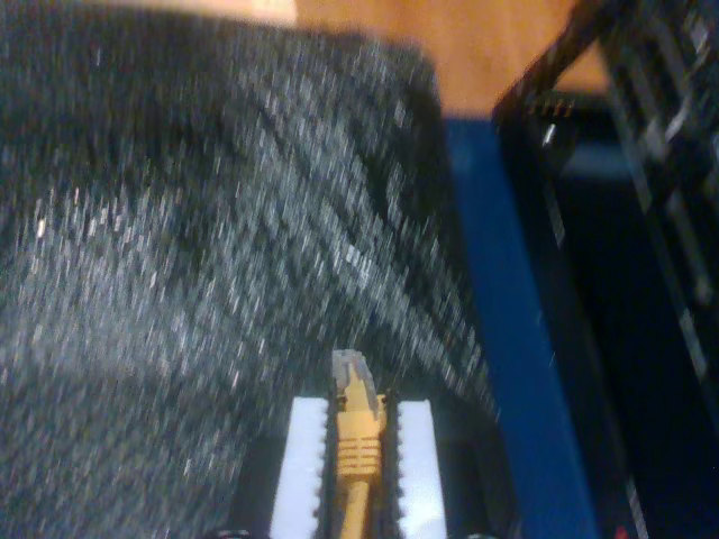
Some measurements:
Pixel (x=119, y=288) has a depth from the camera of 0.378 m.
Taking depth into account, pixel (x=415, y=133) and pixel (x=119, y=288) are 0.230 m apart.
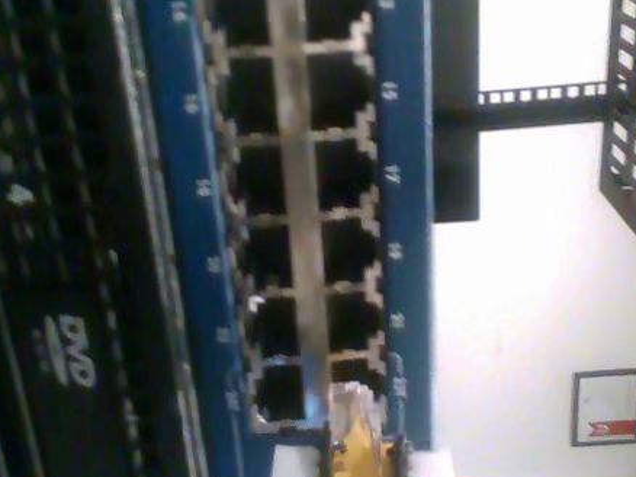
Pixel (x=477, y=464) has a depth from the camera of 3.507 m.
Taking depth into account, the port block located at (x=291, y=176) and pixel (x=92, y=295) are 0.037 m apart.
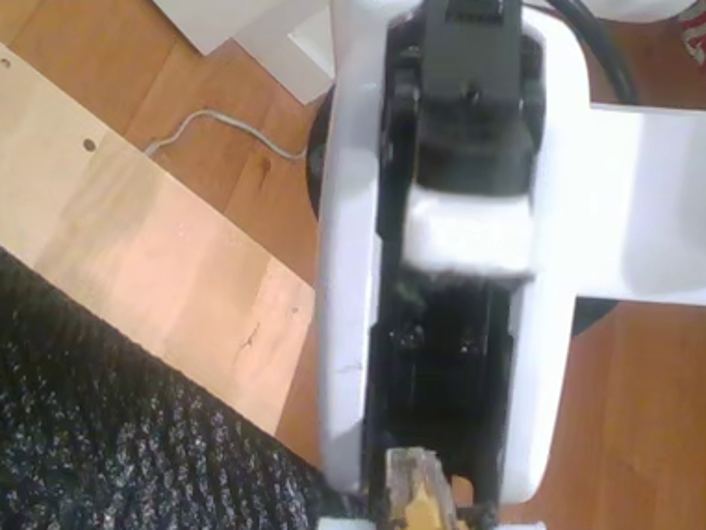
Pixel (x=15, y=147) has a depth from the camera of 0.648 m.
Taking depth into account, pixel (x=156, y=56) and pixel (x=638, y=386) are 1.238 m apart.
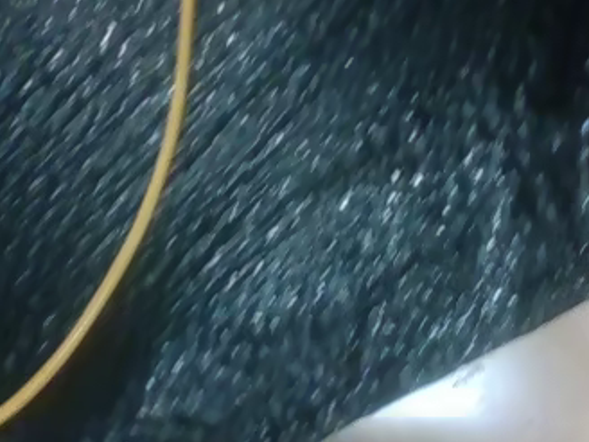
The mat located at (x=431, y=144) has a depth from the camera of 0.474 m.
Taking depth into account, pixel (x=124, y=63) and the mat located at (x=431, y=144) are 0.140 m apart.
